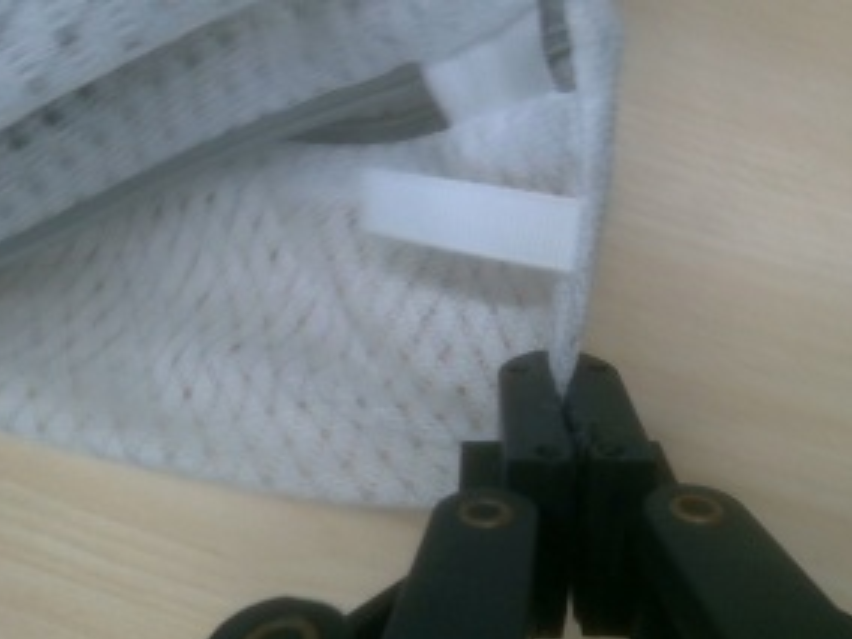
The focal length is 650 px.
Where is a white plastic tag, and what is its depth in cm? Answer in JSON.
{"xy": [484, 220], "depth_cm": 13.1}
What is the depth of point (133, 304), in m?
0.15
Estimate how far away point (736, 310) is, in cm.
13.1
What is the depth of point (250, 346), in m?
0.14
